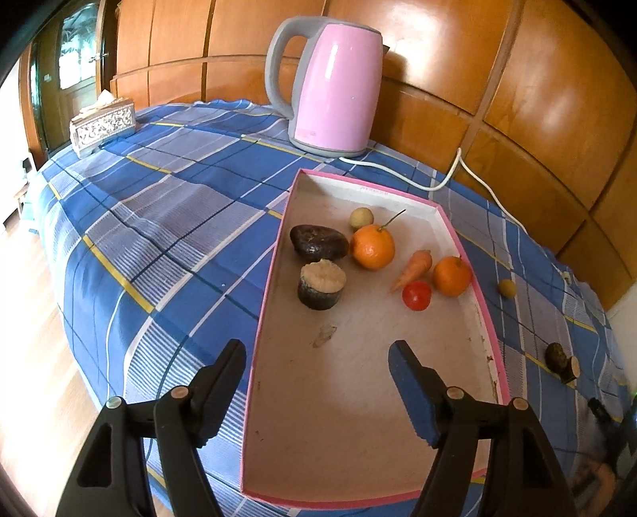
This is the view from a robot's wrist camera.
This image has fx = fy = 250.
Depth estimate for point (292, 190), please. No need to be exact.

approximately 24 cm

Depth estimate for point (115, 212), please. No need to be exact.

approximately 22 cm

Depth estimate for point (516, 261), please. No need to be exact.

approximately 33 cm

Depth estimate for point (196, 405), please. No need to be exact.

approximately 6 cm

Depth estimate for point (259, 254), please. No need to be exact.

approximately 22 cm

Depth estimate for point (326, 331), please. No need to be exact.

approximately 17 cm

